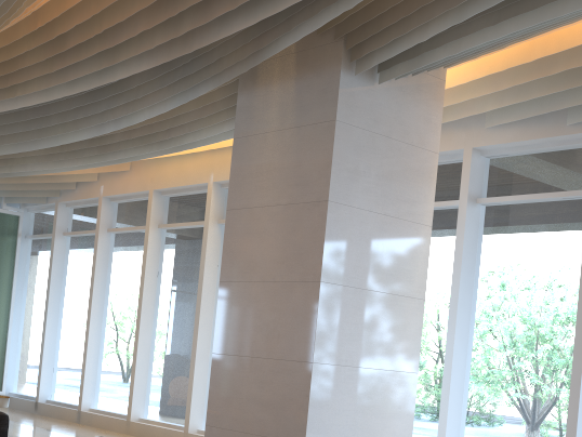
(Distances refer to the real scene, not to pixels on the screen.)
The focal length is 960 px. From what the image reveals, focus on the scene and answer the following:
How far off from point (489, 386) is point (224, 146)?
4.98 meters

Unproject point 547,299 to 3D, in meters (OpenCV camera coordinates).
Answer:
(2.36, 0.75, 8.98)

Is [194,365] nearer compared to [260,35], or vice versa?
[260,35]

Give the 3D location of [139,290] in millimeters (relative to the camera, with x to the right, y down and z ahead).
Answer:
(-2231, 1050, 13972)

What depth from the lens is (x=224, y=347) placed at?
8.09 meters

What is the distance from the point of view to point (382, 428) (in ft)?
25.5

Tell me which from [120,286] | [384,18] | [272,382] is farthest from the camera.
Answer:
[120,286]

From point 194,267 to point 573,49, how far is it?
6.39m

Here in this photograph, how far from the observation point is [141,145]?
11256 millimetres

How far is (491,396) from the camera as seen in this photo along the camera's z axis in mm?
9217

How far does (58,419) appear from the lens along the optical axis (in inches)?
577

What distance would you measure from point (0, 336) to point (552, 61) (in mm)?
11089

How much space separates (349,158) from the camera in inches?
301

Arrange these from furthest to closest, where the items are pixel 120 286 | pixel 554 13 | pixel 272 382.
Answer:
pixel 120 286
pixel 272 382
pixel 554 13

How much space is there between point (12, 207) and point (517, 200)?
9.95m

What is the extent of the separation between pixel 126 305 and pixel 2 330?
10.8 ft

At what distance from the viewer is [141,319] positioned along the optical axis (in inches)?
529

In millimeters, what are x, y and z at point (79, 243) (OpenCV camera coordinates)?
(-3430, 406, 15455)

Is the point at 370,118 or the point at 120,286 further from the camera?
the point at 120,286

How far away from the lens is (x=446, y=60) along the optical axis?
7422mm

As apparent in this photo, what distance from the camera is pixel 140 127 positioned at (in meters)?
11.2

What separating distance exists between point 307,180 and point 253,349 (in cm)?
144

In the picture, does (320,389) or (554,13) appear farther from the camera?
(320,389)
